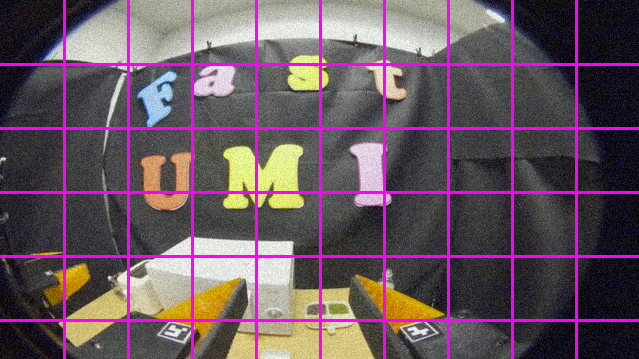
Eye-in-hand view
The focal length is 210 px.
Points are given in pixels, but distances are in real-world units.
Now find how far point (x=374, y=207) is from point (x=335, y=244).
0.247 metres
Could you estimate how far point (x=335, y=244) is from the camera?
0.853 metres
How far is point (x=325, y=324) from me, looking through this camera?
0.487 metres
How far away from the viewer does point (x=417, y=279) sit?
0.838 metres
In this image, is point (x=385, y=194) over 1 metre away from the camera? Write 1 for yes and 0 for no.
0
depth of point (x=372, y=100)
0.885 metres
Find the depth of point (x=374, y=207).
0.866 metres
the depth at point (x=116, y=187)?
0.728 metres
